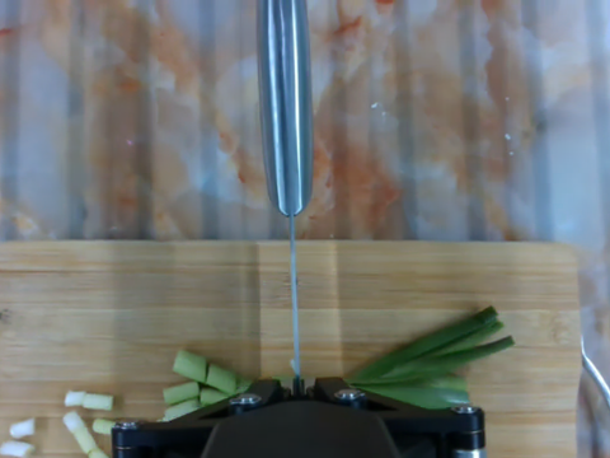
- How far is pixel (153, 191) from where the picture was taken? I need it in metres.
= 0.351
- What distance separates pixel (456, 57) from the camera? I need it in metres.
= 0.360
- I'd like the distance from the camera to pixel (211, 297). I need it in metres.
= 0.328
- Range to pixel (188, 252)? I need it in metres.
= 0.331
